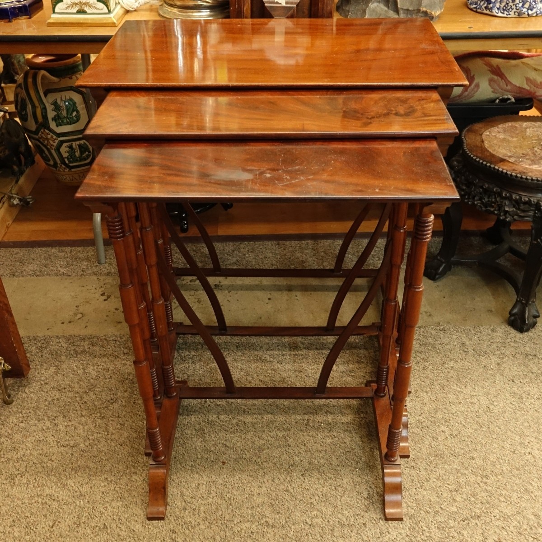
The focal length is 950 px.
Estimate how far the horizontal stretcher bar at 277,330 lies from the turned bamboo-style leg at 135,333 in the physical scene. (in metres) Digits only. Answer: 0.4
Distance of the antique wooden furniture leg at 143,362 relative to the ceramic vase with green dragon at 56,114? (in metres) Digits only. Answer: 1.0
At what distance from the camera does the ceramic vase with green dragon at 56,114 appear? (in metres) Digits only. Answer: 2.3
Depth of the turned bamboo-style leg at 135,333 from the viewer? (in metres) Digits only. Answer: 1.5
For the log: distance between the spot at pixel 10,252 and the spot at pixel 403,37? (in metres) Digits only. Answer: 1.1
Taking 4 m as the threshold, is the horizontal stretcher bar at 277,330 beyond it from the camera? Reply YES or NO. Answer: NO.
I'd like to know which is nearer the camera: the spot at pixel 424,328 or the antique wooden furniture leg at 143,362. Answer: antique wooden furniture leg at 143,362
